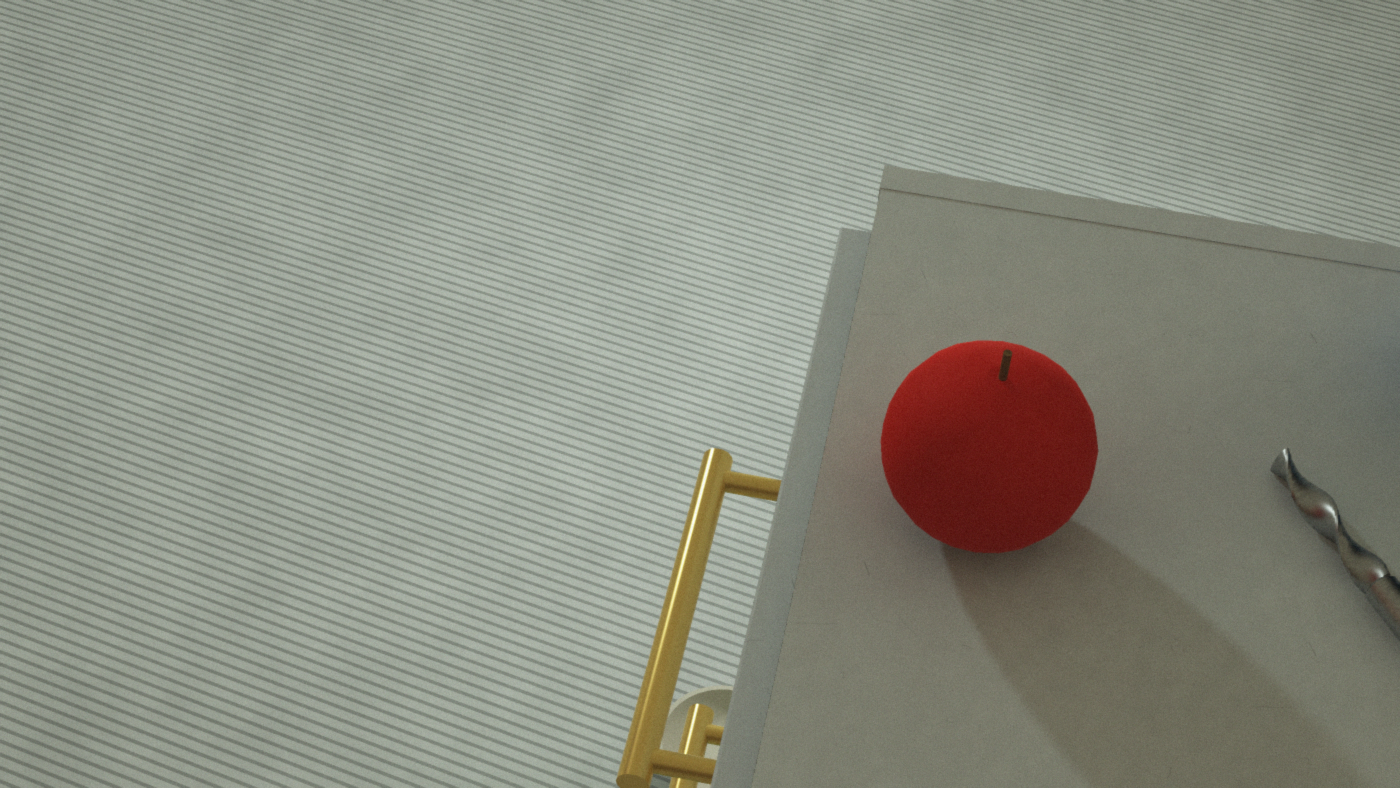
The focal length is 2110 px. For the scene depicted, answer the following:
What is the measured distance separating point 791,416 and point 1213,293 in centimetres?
84.4

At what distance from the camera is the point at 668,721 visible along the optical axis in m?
1.328

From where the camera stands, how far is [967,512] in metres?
0.591

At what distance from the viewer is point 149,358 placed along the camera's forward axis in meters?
1.557

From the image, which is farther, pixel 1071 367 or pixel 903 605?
pixel 1071 367

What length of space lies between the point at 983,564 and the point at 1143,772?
80 mm

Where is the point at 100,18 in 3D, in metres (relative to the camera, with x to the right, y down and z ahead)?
(-0.519, -0.325, 1.831)

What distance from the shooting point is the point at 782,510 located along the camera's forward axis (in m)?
0.652

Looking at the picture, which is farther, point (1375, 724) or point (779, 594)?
point (779, 594)

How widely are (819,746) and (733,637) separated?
0.829m

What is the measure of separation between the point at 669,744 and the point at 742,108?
649 mm

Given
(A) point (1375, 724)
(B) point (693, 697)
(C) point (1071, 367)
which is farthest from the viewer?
(B) point (693, 697)

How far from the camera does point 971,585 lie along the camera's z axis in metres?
0.616

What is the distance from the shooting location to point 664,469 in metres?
1.501

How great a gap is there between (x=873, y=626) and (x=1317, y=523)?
0.461 ft

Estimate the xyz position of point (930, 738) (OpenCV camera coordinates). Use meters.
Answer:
(0.063, 0.094, 0.579)

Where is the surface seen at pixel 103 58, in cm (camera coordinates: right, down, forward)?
(-50.6, -28.5, 179.3)

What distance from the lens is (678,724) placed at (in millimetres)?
1337

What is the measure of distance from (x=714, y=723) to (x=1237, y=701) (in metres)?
0.780

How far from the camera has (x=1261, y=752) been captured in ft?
1.904

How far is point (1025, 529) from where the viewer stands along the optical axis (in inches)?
23.46

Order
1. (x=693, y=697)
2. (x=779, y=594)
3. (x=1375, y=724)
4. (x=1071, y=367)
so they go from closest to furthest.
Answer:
(x=1375, y=724), (x=779, y=594), (x=1071, y=367), (x=693, y=697)
